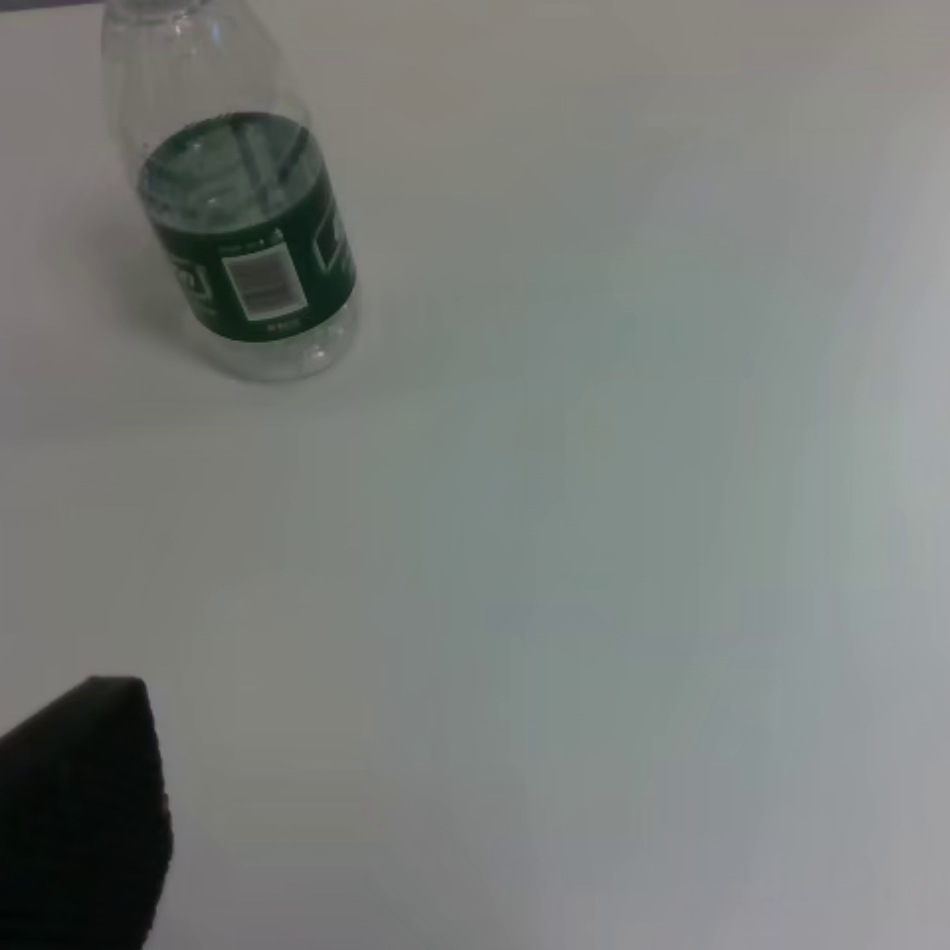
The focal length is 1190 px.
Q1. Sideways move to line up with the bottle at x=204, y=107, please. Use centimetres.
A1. 12.3 centimetres left.

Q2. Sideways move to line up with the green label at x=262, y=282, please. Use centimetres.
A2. 11.8 centimetres left.

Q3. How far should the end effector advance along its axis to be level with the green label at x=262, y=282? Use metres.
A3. Approximately 0.289 metres.

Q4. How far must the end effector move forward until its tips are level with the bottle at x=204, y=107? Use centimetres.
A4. Approximately 27.0 centimetres.

